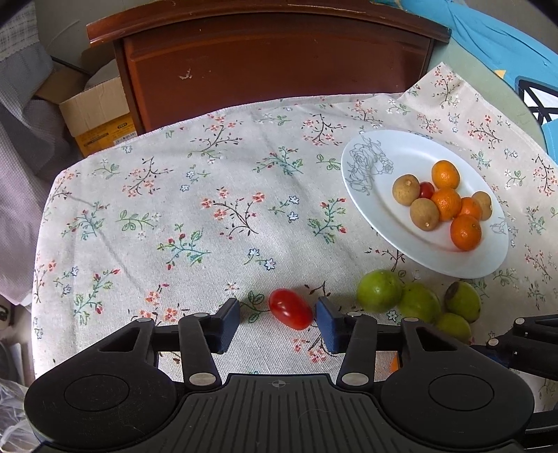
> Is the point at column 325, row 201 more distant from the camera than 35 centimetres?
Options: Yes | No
No
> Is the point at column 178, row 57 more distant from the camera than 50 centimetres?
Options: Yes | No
No
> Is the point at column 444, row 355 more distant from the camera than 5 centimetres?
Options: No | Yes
Yes
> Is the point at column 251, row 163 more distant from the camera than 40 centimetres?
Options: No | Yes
No
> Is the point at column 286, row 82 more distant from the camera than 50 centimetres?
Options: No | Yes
No
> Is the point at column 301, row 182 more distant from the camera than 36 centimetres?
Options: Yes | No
No
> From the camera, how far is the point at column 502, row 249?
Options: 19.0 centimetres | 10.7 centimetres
19.0 centimetres
